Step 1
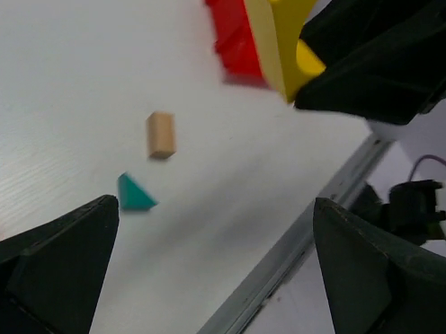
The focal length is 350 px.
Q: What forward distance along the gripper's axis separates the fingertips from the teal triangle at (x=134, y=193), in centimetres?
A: 12.9cm.
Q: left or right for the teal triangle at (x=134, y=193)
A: Left.
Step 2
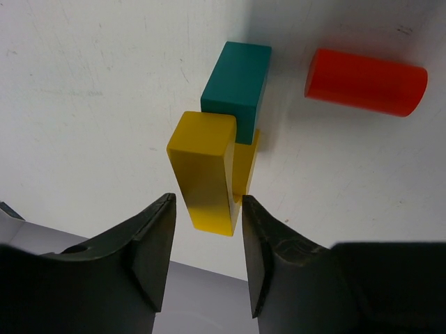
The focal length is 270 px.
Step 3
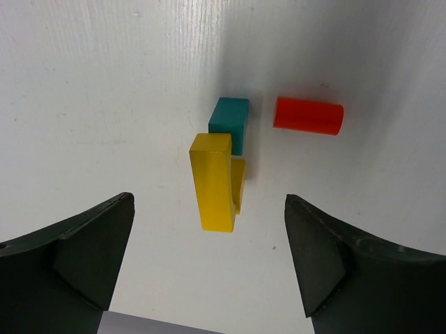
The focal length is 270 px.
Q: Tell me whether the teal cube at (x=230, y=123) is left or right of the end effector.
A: Right.
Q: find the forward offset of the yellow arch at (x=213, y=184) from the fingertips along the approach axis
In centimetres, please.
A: 3.1cm.
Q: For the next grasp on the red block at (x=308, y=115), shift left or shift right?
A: Right.
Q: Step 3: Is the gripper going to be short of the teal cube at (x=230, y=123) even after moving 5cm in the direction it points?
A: Yep.
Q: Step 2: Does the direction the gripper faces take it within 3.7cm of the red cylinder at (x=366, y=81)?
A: Nope.
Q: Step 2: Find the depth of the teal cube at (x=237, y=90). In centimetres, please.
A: 12.3cm.
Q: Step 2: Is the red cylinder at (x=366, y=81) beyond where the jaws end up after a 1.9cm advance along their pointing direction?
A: Yep.
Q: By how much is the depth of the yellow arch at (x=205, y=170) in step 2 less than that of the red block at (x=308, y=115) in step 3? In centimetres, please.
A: 8.9cm.
